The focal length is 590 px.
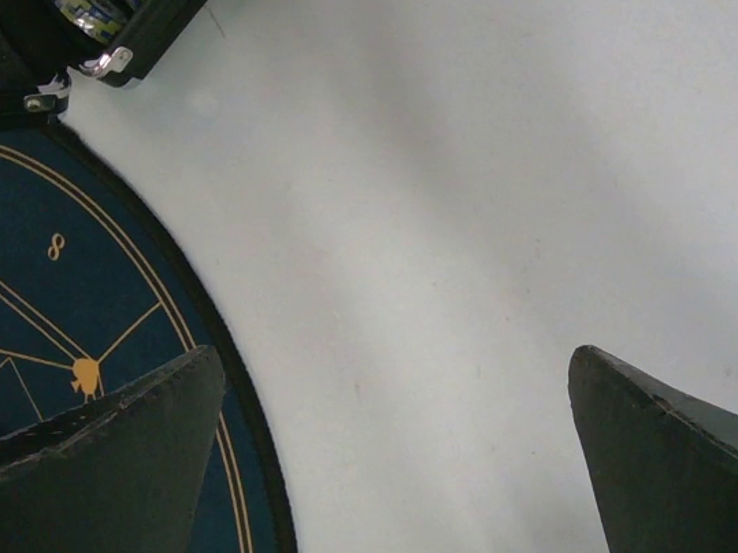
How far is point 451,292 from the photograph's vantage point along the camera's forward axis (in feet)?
0.892

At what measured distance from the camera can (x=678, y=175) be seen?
0.781 feet

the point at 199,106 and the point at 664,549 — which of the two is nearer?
the point at 664,549

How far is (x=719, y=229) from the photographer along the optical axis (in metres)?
0.231

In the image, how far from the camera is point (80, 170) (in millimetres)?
356

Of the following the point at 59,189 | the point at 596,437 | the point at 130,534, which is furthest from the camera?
the point at 59,189

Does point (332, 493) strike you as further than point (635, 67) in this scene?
Yes

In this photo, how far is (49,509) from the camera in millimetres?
79

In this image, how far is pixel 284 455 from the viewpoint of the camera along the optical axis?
301mm

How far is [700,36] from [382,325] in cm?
18.5

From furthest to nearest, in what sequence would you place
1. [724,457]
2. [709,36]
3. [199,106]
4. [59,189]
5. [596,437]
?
[59,189] > [199,106] > [709,36] > [596,437] > [724,457]

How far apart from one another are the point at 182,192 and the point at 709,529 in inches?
12.03

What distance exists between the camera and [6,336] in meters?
0.374

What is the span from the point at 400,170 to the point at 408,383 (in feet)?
0.334

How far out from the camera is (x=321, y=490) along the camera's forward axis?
0.292 m

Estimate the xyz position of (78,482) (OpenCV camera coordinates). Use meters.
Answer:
(-0.042, 0.030, 0.086)

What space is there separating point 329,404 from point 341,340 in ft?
0.107

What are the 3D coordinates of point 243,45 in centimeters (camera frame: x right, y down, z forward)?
(-6.7, -12.4, 32.2)

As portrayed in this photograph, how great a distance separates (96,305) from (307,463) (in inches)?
6.15

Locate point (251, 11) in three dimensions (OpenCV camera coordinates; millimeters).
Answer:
(-63, -142, 321)

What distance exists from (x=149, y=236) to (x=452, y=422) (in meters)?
0.195

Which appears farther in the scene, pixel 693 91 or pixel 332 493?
pixel 332 493

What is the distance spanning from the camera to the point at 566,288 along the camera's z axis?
25.3cm
